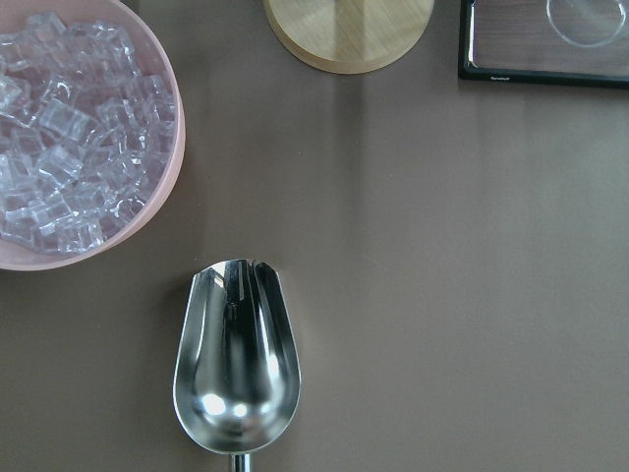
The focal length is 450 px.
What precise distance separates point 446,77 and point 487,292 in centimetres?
19.0

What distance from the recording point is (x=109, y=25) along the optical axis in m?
0.333

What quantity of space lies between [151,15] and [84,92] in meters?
0.104

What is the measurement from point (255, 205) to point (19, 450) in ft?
0.942

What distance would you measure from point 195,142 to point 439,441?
0.328 metres

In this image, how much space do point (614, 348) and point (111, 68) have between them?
46.8 cm

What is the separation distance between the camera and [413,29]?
0.392 metres

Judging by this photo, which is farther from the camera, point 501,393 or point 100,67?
point 501,393

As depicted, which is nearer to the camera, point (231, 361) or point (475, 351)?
point (231, 361)

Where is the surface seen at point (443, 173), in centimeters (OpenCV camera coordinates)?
(11.1, -5.3, 39.3)

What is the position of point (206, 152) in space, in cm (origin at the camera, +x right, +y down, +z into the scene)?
(-9.5, -7.1, 39.6)

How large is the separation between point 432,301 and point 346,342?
3.19 inches

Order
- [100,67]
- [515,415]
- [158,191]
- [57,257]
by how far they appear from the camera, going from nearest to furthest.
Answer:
1. [158,191]
2. [57,257]
3. [100,67]
4. [515,415]

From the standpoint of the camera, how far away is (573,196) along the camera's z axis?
39.0cm

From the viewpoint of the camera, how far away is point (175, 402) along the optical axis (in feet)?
1.121

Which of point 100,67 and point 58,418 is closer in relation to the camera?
point 100,67

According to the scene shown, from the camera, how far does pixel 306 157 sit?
395 mm

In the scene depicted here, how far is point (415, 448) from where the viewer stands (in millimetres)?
376

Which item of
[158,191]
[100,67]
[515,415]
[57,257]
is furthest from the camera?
[515,415]

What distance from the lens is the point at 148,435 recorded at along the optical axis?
0.380 meters

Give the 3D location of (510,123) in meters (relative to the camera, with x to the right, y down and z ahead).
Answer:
(0.169, -0.097, 0.395)

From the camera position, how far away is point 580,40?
1.283 feet

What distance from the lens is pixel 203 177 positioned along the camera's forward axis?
0.395 meters
